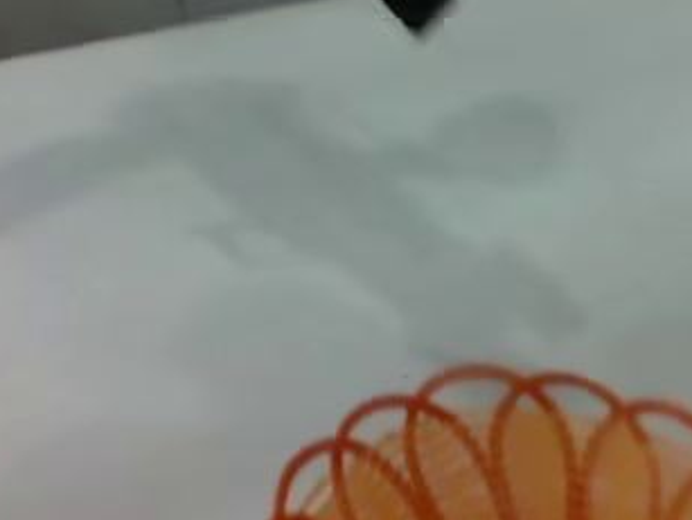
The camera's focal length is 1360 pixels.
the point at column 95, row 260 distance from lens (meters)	0.468
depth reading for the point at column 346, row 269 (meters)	0.446
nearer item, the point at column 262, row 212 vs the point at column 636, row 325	point at column 636, row 325
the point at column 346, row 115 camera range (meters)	0.540
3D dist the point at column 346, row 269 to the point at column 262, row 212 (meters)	0.051
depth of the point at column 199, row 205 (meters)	0.492
